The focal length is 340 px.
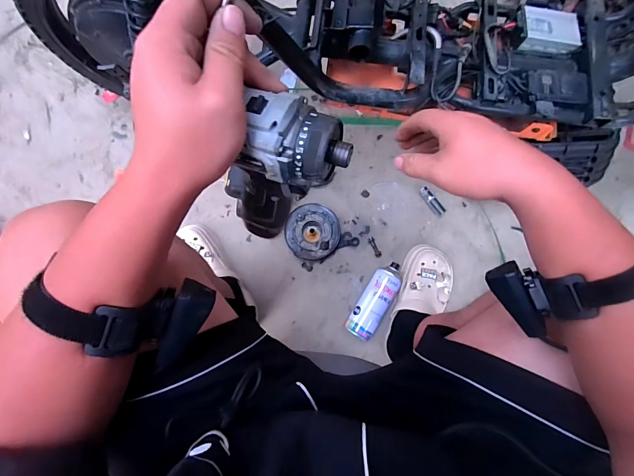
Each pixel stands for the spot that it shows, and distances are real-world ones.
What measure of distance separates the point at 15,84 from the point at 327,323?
101.9 centimetres

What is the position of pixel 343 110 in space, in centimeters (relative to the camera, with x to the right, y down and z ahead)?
(6.6, -32.2, 85.5)

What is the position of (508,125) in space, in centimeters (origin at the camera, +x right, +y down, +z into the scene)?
(35.0, -20.6, 61.7)

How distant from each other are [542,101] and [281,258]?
1.949ft

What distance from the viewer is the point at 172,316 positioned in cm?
26.9

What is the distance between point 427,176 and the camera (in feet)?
1.047

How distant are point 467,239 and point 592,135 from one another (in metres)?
0.322

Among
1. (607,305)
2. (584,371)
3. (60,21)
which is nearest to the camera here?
(607,305)

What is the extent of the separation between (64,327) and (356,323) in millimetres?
607

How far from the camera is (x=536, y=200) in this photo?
268 millimetres

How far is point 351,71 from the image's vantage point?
65.4cm

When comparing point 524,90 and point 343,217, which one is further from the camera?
point 343,217

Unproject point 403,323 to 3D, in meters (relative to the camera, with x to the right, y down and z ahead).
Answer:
(0.187, 0.182, 0.727)

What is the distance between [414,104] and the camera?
1.904ft

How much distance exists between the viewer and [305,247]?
80.6 centimetres

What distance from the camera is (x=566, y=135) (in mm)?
622

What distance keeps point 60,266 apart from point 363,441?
0.822ft

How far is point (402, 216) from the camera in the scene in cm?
84.1

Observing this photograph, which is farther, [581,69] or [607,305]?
[581,69]

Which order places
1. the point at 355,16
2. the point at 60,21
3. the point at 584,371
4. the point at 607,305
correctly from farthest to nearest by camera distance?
the point at 60,21, the point at 355,16, the point at 584,371, the point at 607,305

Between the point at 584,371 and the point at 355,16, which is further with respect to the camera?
the point at 355,16

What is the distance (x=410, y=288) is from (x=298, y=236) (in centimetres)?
28.3

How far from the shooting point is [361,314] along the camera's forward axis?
760 millimetres
